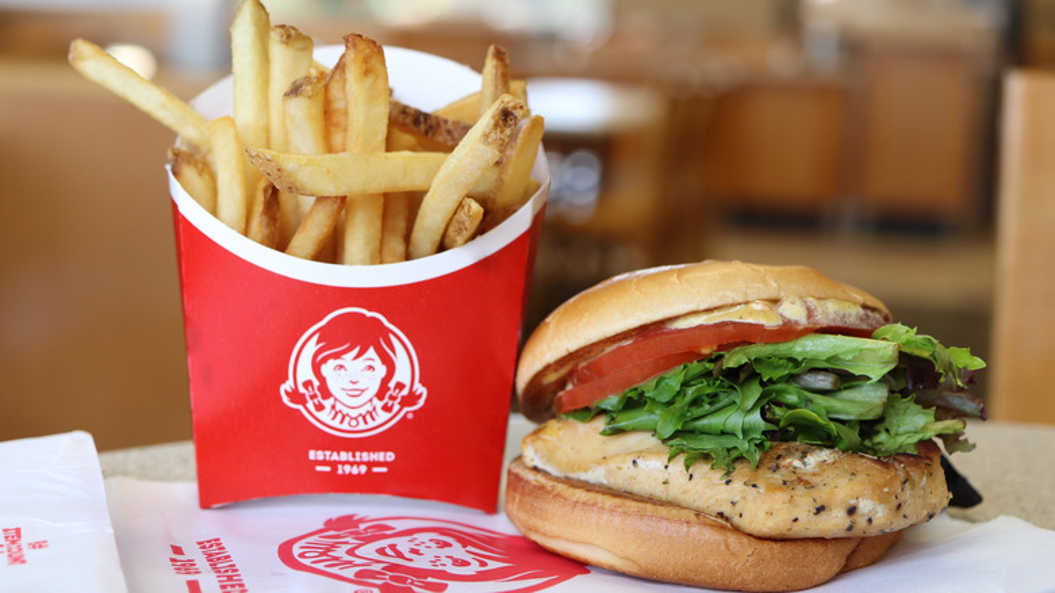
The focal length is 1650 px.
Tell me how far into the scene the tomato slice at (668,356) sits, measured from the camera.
roughly 45 cm

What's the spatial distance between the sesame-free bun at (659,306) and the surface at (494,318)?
roughly 5 cm

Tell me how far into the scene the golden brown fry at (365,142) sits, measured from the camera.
roughly 46 cm

